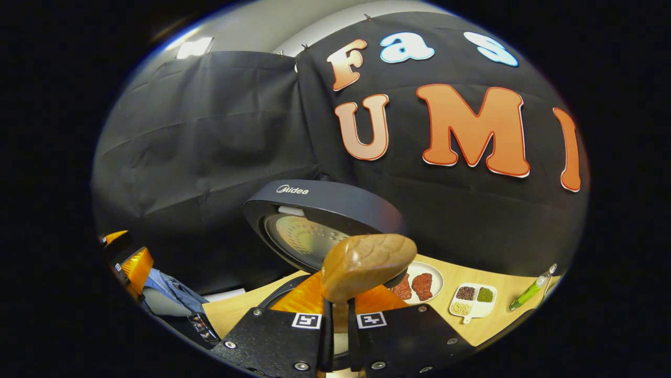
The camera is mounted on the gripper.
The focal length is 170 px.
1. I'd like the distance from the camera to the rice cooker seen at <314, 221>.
around 5.3 inches
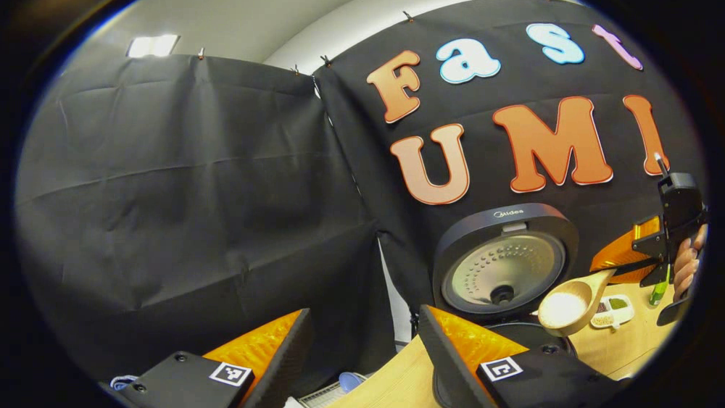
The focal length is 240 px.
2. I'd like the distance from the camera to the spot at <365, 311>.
around 42.1 inches
